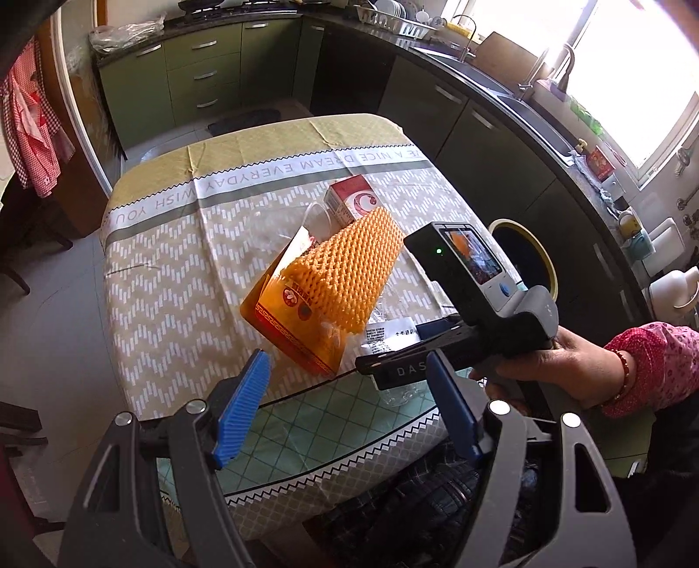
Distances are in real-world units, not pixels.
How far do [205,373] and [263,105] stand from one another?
1.995 metres

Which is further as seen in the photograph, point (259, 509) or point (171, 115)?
point (171, 115)

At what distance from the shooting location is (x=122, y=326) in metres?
0.241

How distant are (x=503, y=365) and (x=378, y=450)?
17.5 cm

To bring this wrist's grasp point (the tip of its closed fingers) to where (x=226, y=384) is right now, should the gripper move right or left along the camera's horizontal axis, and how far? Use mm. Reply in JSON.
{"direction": "left", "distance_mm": 46}

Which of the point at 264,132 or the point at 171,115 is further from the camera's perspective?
the point at 171,115

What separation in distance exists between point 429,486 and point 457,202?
50.3 cm

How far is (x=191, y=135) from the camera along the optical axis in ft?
4.571

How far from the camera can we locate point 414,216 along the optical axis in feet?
1.333

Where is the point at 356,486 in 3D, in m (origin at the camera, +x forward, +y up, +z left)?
(0.227, -0.212, -0.010)

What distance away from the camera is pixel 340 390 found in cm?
27.4

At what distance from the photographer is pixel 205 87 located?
117.1 centimetres

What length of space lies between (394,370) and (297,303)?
0.317 feet

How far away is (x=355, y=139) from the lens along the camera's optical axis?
46.8 cm

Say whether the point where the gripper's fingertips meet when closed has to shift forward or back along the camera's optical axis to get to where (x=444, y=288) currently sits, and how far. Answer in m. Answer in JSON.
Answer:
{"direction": "forward", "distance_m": 0.042}

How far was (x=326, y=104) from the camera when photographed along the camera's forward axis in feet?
4.528

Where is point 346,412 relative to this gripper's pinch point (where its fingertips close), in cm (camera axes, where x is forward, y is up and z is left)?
(13.4, -9.9, 0.0)

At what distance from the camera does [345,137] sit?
464mm

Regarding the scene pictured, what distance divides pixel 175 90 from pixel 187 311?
5.525 feet

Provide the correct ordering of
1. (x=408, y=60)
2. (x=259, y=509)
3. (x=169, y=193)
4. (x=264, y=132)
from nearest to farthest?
(x=259, y=509) < (x=169, y=193) < (x=264, y=132) < (x=408, y=60)

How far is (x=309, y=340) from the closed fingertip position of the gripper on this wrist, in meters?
0.105

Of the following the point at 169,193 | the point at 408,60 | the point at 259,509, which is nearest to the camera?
the point at 259,509

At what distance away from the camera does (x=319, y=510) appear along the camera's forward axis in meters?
0.209

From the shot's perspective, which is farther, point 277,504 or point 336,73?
point 336,73

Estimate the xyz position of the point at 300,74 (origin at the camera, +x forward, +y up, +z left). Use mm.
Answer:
(1402, 1459, 318)

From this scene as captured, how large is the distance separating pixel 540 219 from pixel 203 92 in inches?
75.77

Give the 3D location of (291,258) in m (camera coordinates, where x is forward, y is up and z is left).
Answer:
(0.227, 0.024, 0.048)
